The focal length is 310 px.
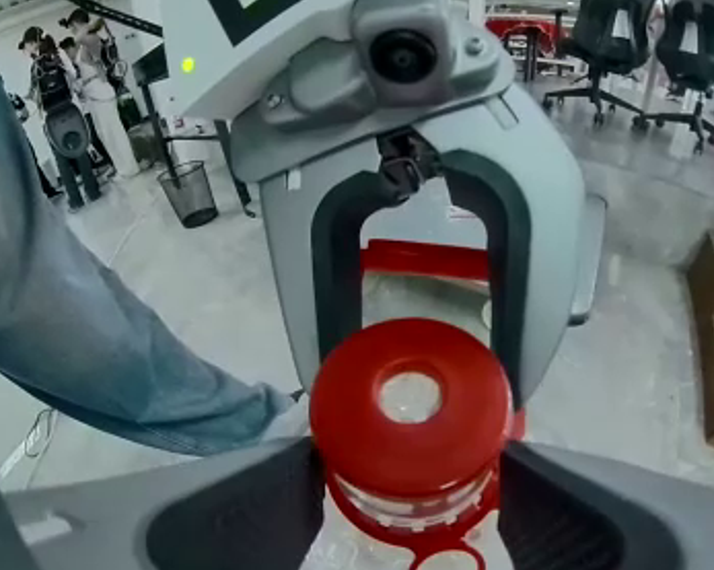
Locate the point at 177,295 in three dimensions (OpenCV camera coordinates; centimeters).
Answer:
(-66.0, 3.7, 109.5)

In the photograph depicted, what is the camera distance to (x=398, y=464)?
7.3 cm

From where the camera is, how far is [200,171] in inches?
55.37

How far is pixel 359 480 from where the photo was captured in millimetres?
74

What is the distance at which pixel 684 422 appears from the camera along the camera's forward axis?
423 millimetres

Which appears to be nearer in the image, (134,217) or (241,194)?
(241,194)

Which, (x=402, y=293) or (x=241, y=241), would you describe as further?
(x=241, y=241)

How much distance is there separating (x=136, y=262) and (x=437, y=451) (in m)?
1.668

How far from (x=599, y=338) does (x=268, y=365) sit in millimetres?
889

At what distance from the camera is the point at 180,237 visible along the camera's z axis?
1462 mm

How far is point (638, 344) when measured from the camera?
0.609 m

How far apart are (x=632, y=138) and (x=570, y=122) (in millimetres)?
346

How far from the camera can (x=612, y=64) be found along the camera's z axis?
1.144 meters

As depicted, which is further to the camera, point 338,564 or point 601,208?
point 601,208

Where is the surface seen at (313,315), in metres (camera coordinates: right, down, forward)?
(-0.015, 0.011, 0.109)

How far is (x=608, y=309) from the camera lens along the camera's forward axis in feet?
2.375

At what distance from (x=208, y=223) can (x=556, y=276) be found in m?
1.690
